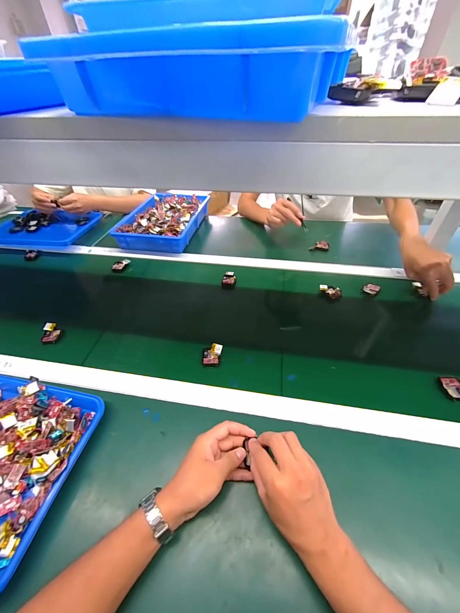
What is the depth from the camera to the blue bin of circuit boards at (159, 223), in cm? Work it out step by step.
Opposite edges: (109, 234), (209, 197)
Physical size parallel to the image plane ≈ 38.5 cm
Size in pixels = √((209 - 109)² + (234 - 197)²) = 107 px
Focal length ≈ 250 px
Distance from the camera = focal length · physical size / size in pixels = 250 · 38.5 / 107 = 90.0 cm
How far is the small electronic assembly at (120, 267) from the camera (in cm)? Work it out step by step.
Opposite edges: (111, 267), (130, 262)
Physical size parallel to the image plane ≈ 6.0 cm
Size in pixels = √((130 - 111)² + (267 - 262)²) = 20 px
Distance from the camera = focal length · physical size / size in pixels = 250 · 6.0 / 20 = 75.0 cm
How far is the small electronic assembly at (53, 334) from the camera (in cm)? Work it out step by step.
Opposite edges: (42, 333), (62, 333)
Physical size parallel to the image plane ≈ 4.6 cm
Size in pixels = 62 - 42 = 20 px
Distance from the camera = focal length · physical size / size in pixels = 250 · 4.6 / 20 = 57.5 cm
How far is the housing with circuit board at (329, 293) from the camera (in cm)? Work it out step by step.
Opposite edges: (319, 290), (341, 294)
Physical size parallel to the image plane ≈ 6.0 cm
Size in pixels = √((341 - 319)² + (294 - 290)²) = 22 px
Distance from the camera = focal length · physical size / size in pixels = 250 · 6.0 / 22 = 68.2 cm
